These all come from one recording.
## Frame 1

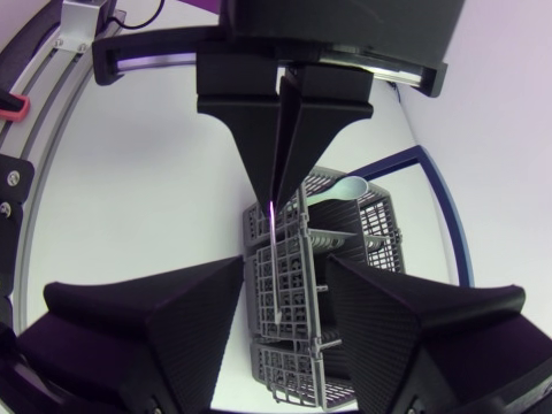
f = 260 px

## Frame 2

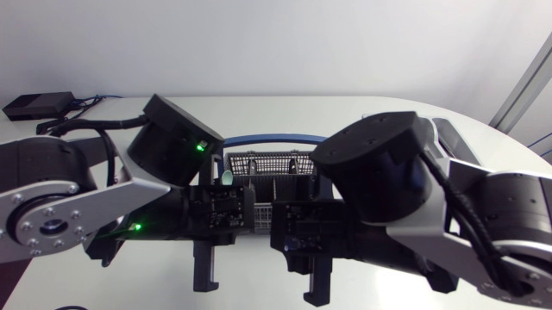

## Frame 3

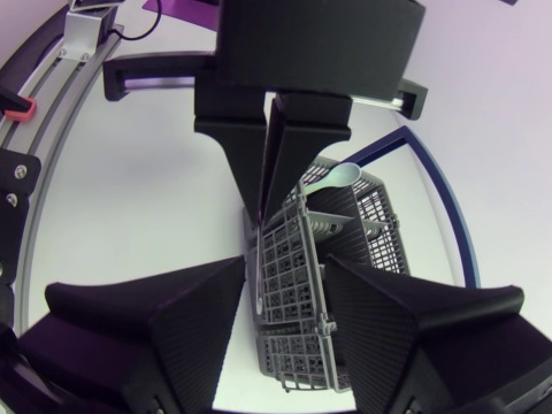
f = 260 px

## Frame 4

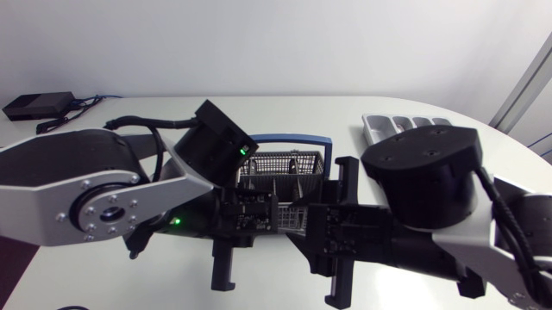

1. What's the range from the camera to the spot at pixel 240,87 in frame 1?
approx. 87 millimeters
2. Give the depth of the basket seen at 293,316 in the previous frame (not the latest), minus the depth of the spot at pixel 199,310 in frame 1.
133 millimeters
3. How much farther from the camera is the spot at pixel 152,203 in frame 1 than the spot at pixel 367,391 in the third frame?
186 millimeters
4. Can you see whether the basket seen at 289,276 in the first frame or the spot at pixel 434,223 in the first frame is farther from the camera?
the spot at pixel 434,223 in the first frame
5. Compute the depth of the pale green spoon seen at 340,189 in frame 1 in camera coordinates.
approx. 264 millimeters
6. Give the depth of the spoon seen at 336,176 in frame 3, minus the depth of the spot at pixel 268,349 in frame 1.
51 millimeters
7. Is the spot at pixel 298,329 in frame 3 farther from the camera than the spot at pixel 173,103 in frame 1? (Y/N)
N
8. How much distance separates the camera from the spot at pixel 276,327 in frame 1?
approx. 221 millimeters
